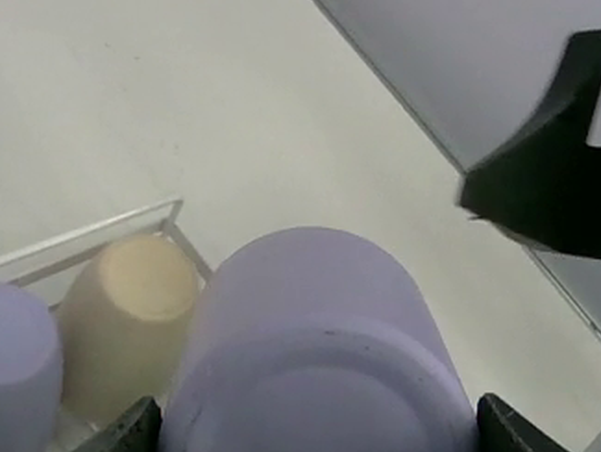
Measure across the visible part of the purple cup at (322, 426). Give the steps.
True size ≈ 5.6 cm
Edges: (163, 426), (476, 426)
Size in pixels = 476 − 163 = 313 px
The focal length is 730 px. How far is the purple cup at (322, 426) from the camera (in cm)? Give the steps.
Depth = focal length × true size ÷ size in pixels = 730 × 5.6 ÷ 313 = 13.1 cm
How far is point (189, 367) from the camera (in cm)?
13.3
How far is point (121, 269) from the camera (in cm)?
35.5
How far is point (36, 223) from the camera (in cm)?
51.9
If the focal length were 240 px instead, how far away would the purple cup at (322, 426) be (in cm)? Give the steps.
Depth = focal length × true size ÷ size in pixels = 240 × 5.6 ÷ 313 = 4.3 cm
